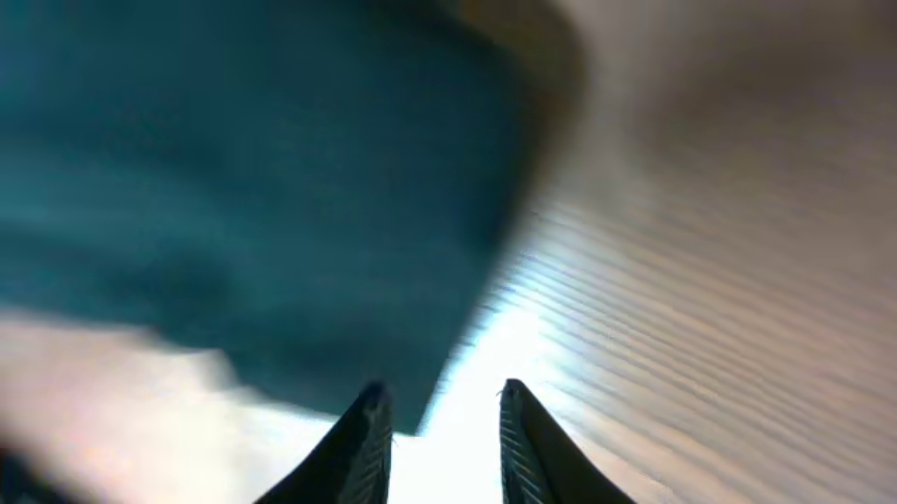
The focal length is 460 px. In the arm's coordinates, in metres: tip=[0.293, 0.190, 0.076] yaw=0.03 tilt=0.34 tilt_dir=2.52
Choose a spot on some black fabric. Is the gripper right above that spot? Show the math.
Black fabric: at (259, 146)
Going straight down, the gripper lands at: (506, 290)
Gap right in the picture ≈ -0.102 m
Gap up in the picture ≈ 0.055 m
Picture right, in the arm's axes = (cos(yaw), sin(yaw)) = (cos(0.03), sin(0.03)) = (1.000, 0.030)
Picture up, in the arm's axes = (-sin(yaw), cos(yaw)) = (-0.030, 1.000)
Move = gap right * picture right + gap up * picture up = -0.102 * (1.000, 0.030) + 0.055 * (-0.030, 1.000) = (-0.104, 0.052) m
New position = tip + move = (0.293, 0.190) + (-0.104, 0.052) = (0.189, 0.242) m
Length of the move = sqrt((-0.104)^2 + 0.052^2) = 0.116 m
Lined up (within 0.02 m)? 0.116 >= 0.02, so no
